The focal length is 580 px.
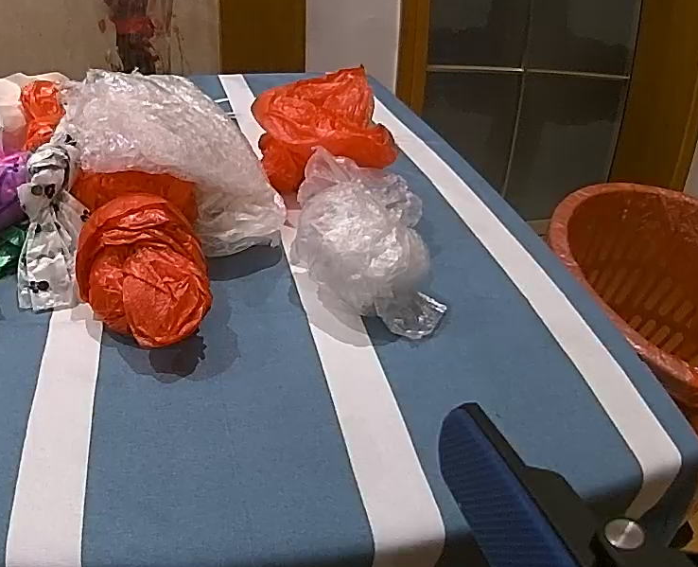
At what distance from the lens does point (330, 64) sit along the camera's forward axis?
1.11m

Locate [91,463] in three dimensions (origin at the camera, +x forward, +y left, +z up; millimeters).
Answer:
(207, 98, -73)

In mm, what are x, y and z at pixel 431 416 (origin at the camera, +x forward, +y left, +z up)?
(254, -38, -59)

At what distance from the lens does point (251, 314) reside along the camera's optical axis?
297 millimetres

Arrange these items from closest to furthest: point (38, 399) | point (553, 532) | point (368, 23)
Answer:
point (553, 532) → point (38, 399) → point (368, 23)

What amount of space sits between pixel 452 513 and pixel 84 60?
1.05 m

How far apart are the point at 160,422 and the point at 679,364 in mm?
293

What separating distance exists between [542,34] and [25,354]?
5.435 ft

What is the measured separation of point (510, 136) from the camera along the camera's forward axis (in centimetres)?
170.0

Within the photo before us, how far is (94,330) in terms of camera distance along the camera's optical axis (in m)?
0.27

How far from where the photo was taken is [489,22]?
146.6 cm

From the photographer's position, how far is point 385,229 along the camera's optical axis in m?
0.29

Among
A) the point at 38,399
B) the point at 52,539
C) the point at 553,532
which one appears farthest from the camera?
the point at 38,399

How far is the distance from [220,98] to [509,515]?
56.3 centimetres

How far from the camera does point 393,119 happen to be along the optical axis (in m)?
0.57

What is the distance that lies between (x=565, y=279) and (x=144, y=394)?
260 millimetres

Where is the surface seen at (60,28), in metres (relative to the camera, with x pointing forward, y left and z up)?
(0.913, 0.518, 0.479)

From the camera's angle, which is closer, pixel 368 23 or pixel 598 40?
pixel 368 23

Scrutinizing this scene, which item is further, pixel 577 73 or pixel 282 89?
pixel 577 73

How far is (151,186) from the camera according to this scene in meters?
0.30

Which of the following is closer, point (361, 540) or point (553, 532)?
point (553, 532)

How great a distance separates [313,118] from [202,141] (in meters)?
0.11

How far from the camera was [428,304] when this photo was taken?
0.31 metres
